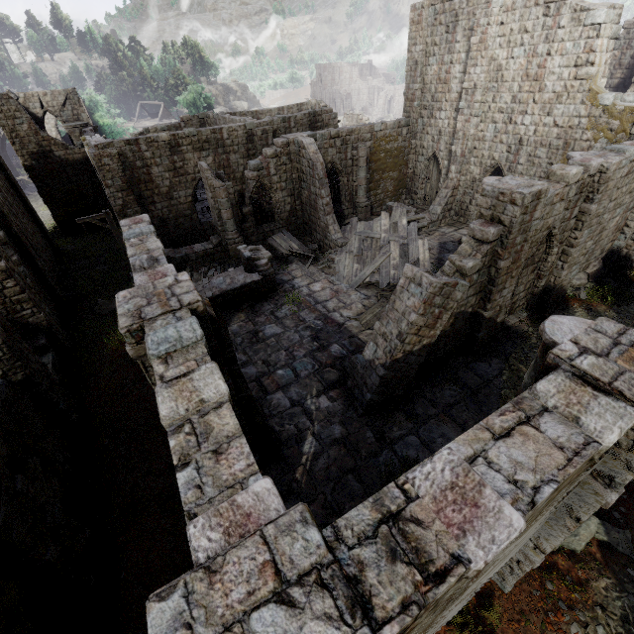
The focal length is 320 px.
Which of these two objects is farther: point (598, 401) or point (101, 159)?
point (101, 159)

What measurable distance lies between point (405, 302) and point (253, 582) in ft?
26.4

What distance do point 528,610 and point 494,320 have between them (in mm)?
8203

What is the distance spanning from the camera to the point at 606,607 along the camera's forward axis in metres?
6.32

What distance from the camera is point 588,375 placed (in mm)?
3627

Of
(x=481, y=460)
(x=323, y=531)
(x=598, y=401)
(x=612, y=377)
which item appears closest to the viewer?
(x=323, y=531)

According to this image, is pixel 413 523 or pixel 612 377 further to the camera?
pixel 612 377

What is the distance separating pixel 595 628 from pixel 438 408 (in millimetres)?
5399

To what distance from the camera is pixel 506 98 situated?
17.3 metres

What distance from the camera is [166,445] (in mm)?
10367

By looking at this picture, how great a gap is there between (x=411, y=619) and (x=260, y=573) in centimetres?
110

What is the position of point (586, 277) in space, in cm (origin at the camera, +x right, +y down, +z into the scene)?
(1265, -183, 1486)

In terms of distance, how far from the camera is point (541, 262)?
12.7 m

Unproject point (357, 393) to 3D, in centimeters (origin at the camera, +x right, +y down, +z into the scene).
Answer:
(134, 256, 1057)

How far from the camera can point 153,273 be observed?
6.31 metres

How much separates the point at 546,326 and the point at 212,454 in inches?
176

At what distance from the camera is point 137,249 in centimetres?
745

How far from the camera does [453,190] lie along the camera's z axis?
69.5 feet

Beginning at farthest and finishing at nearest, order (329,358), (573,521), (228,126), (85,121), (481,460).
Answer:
(85,121) → (228,126) → (329,358) → (573,521) → (481,460)

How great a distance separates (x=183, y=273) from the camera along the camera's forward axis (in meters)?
6.13

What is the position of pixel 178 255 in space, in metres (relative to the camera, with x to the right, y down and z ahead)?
(-8.32, -3.73, 19.09)

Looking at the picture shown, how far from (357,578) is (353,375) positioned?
8.67m

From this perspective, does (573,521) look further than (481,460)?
Yes
